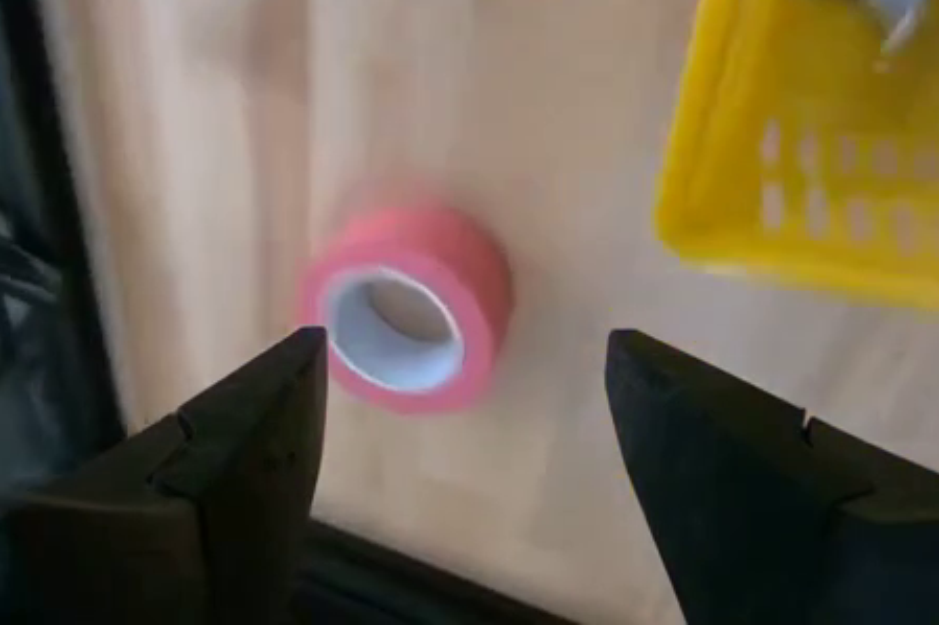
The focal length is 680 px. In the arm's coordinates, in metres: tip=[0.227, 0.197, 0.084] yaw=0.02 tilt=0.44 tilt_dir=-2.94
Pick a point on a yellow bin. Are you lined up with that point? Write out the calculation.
Yellow bin: at (845, 187)
Going straight down, the gripper lands at: (589, 205)
Offset right in the picture ≈ 0.054 m
Offset up in the picture ≈ 0.020 m
Picture right, in the arm's axes = (cos(yaw), sin(yaw)) = (cos(0.02), sin(0.02)) = (1.000, 0.020)
Picture up, in the arm's axes = (-sin(yaw), cos(yaw)) = (-0.020, 1.000)
Move = offset right · picture right + offset up · picture up = 0.054 · (1.000, 0.020) + 0.020 · (-0.020, 1.000) = (0.054, 0.021) m
Target = tip + move = (0.227, 0.197) + (0.054, 0.021) = (0.281, 0.218) m
Length of the move = √(0.054² + 0.021²) = 0.058 m
Lined up (within 0.02 m)? 0.058 ≥ 0.02, so no
